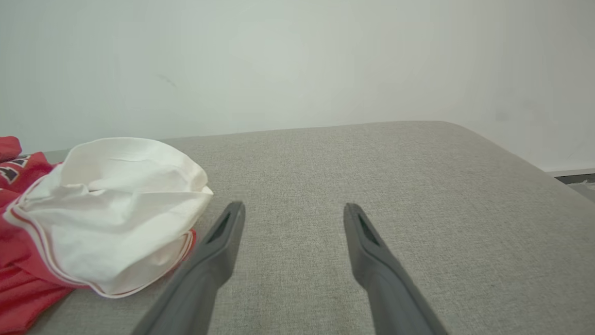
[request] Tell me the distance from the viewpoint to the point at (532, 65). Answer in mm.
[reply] ~617 millimeters.
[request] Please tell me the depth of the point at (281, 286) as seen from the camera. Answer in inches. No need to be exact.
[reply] ~7 inches.
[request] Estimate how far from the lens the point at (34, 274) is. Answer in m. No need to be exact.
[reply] ~0.16 meters.
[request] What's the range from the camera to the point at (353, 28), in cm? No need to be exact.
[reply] ~55 centimeters.
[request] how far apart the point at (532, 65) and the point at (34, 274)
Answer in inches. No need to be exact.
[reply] ~37 inches.
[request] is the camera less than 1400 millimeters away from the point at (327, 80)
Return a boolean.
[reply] True
